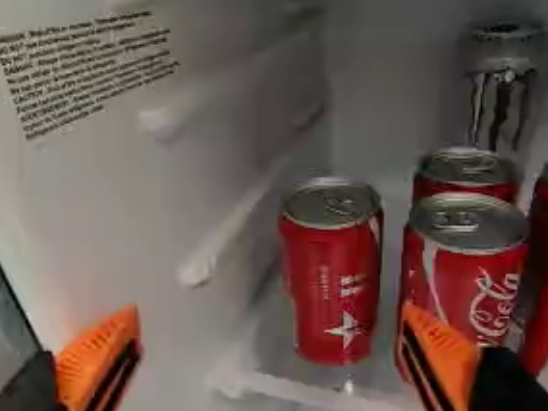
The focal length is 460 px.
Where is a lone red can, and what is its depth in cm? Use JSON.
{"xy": [334, 273], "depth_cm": 23.7}
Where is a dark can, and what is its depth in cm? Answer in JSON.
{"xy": [502, 95], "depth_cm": 32.9}
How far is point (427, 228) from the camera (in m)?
0.219
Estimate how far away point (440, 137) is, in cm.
41.7
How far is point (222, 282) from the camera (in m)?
0.278
